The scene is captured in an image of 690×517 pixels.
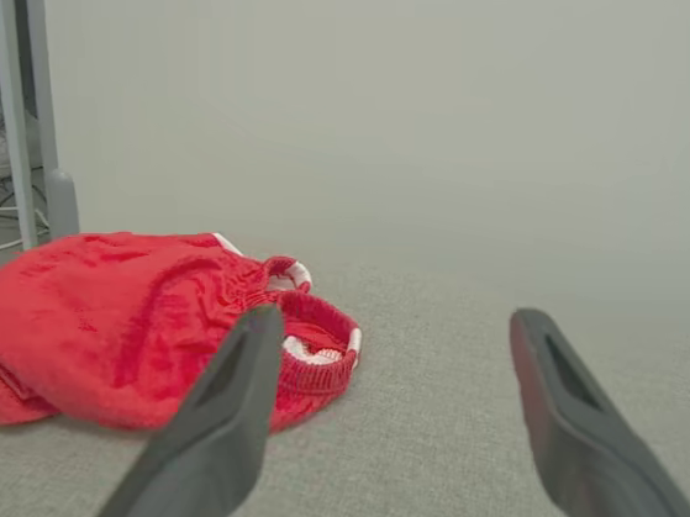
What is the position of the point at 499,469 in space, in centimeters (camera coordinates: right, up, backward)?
(7.7, -10.5, -28.8)

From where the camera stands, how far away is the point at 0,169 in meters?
1.439

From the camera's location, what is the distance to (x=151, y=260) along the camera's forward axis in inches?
14.32

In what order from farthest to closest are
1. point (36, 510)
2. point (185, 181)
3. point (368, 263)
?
point (185, 181) → point (368, 263) → point (36, 510)

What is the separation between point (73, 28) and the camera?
0.877 m

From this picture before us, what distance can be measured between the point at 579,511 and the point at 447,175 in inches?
27.97

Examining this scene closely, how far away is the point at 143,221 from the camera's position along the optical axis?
0.954 meters

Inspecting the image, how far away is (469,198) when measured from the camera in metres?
0.760

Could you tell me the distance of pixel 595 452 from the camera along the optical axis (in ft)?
0.228

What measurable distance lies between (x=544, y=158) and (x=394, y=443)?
1.668ft

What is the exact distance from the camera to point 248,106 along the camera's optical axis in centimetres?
82.5

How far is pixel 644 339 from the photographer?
0.427 m

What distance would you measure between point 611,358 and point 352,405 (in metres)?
0.191

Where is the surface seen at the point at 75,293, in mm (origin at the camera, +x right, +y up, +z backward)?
(-140, -18, -330)

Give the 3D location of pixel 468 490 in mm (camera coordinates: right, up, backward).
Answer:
(58, -110, -274)

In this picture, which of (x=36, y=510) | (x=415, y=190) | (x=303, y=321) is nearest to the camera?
(x=36, y=510)

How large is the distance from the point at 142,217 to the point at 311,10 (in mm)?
419

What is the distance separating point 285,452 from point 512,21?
0.565 metres

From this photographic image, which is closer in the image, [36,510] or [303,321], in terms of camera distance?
[36,510]

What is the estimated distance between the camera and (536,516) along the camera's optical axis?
0.262 metres

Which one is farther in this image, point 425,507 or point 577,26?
point 577,26

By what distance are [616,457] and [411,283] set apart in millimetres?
414

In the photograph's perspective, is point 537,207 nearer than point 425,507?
No
